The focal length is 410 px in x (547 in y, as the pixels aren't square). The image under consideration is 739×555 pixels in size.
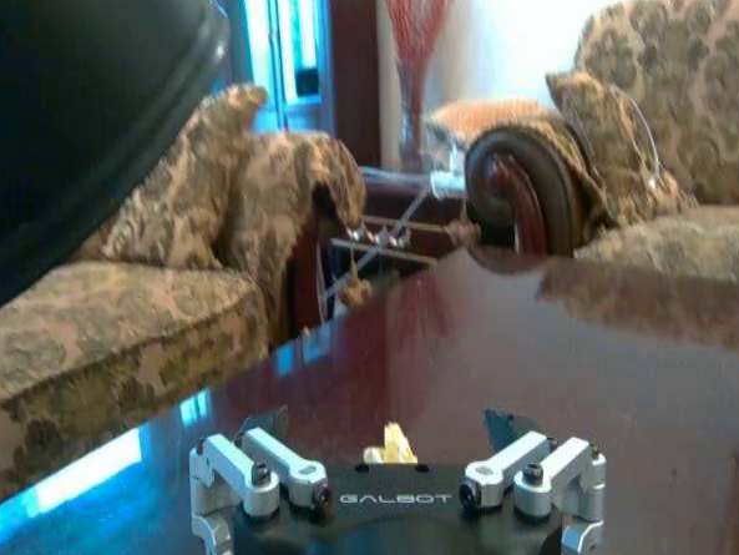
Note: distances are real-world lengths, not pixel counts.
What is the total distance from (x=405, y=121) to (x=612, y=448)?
1.965 metres

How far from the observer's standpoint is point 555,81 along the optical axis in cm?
116.5

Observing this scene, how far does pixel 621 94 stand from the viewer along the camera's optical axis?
1149 mm

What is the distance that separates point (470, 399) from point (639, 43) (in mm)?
1460

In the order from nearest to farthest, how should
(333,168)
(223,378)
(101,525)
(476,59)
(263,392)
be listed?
1. (101,525)
2. (263,392)
3. (223,378)
4. (333,168)
5. (476,59)

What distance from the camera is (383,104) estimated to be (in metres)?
2.421

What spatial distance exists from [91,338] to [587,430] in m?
0.695

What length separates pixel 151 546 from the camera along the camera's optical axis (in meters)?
0.224

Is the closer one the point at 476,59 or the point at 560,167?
the point at 560,167

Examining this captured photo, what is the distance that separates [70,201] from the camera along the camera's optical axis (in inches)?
5.91

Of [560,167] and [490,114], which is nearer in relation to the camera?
[560,167]

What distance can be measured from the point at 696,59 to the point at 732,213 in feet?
1.361

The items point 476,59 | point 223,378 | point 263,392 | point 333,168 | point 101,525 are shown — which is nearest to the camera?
point 101,525

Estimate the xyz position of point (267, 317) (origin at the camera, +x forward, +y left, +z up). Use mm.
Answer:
(882, 224, -65)

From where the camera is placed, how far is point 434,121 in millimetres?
1661

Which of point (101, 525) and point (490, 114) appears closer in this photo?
point (101, 525)

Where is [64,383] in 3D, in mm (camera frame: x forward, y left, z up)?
(577, 447, -116)

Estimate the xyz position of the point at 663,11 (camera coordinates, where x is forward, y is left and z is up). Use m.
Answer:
(1.324, -0.948, 0.642)

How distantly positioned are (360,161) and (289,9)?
743 millimetres

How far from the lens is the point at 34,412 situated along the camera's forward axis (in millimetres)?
553

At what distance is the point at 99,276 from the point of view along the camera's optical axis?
2.889ft

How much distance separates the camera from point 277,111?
2421 mm

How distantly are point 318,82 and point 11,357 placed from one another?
1874 millimetres
